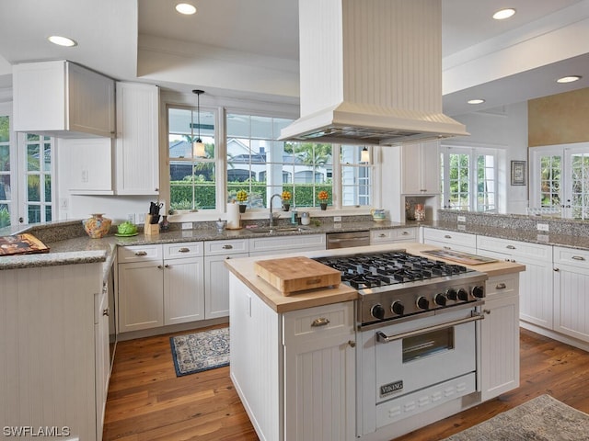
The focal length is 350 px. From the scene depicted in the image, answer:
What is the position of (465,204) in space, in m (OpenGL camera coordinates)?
(3.03, 0.29, -6.18)

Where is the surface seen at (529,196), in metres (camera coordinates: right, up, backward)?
(4.64, 0.48, -6.86)

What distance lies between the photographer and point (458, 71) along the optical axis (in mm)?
3736

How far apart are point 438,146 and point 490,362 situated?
346cm

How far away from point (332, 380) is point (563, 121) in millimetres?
7344

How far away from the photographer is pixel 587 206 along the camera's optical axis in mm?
6406

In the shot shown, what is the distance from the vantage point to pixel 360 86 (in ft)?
6.11

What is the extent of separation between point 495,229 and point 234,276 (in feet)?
10.8

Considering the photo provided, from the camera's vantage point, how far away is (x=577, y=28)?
108 inches

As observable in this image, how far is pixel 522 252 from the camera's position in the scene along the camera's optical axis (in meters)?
3.32

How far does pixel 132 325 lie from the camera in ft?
10.5

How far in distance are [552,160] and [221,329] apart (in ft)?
22.9

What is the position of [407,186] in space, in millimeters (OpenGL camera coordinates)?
(1570, 468, -4844)

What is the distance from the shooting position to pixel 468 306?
195 centimetres

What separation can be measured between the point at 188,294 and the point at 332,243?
167 cm

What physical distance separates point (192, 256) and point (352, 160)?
9.16ft

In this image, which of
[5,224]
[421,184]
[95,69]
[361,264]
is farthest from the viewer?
[421,184]

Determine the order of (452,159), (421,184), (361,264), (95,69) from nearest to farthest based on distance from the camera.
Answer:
(361,264) → (95,69) → (421,184) → (452,159)

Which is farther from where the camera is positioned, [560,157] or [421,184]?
[560,157]

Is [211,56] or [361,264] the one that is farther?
[211,56]

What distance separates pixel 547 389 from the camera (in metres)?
2.40

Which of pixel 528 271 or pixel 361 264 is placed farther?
pixel 528 271

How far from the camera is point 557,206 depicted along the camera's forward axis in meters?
6.69
